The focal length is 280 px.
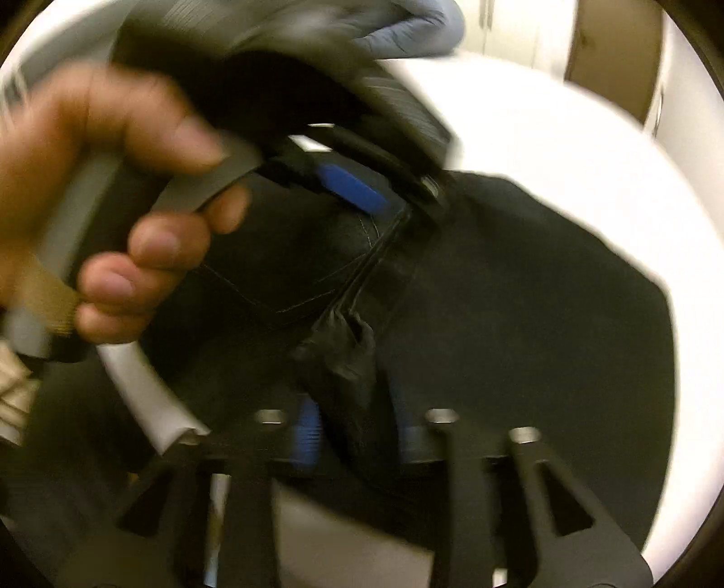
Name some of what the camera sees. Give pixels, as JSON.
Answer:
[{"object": "black pants", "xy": [534, 294]}]

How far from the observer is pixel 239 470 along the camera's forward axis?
55mm

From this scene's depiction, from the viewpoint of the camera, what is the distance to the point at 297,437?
0.227ft

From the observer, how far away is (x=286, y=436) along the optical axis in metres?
0.069
